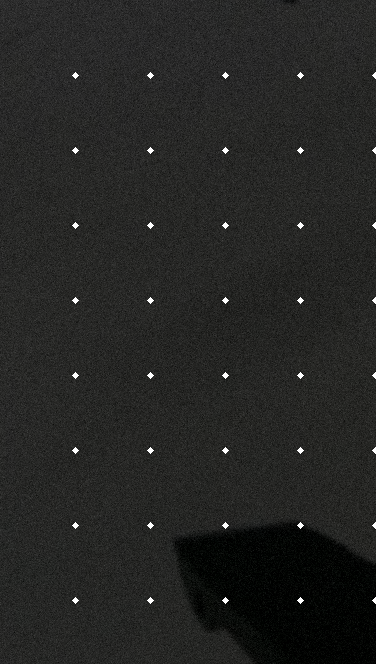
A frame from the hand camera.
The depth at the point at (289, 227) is 19 cm.
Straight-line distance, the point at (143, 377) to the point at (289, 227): 7 cm.
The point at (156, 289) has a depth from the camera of 19 cm.
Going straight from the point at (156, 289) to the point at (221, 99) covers 7 cm.
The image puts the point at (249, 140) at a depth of 19 cm.
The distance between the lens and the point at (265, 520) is 19 cm.
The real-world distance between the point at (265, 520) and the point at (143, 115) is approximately 14 cm.
